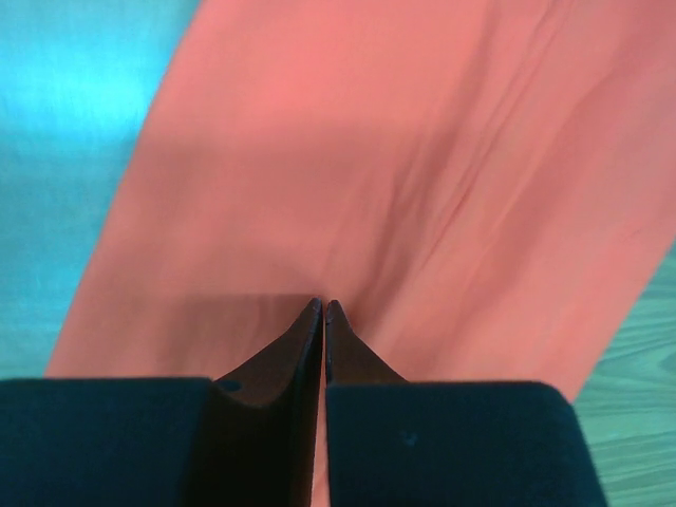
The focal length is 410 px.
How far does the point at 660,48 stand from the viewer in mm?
157

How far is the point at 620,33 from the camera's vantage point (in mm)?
151

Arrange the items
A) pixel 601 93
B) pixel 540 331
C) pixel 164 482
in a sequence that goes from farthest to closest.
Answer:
pixel 540 331
pixel 601 93
pixel 164 482

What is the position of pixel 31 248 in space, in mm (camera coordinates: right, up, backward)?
(-97, 3, -128)

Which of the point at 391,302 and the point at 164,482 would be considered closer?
the point at 164,482

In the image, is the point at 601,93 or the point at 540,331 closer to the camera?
the point at 601,93

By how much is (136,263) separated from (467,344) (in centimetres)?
12.9

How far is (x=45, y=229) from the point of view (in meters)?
0.13

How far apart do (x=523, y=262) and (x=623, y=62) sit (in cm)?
8.4

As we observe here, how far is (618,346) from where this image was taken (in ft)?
0.66

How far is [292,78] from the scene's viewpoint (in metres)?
0.13

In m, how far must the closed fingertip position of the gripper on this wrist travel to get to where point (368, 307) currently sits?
0.02

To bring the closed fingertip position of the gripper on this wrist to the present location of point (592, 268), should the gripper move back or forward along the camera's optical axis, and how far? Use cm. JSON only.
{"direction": "forward", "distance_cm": 2.9}

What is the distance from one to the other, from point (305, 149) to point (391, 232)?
0.140 ft

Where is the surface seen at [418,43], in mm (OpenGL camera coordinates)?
(26, 70, -135)

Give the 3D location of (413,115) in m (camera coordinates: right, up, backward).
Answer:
(0.025, 0.049, -0.141)

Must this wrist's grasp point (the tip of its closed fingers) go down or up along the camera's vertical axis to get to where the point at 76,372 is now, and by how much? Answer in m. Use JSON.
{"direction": "down", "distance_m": 0.019}

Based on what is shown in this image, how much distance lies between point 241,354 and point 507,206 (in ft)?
0.38

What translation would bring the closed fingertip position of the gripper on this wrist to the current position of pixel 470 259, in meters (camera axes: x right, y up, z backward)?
(0.057, 0.018, -0.013)

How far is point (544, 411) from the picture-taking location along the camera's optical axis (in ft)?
0.10

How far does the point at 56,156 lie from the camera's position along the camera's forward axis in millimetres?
124

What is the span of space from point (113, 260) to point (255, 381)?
0.263 feet

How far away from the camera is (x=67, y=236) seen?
0.426 ft

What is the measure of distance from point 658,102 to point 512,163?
69 mm

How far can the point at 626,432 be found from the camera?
21.6 cm

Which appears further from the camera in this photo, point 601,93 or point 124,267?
point 601,93

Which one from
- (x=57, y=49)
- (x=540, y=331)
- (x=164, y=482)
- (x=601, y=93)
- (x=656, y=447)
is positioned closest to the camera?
(x=164, y=482)
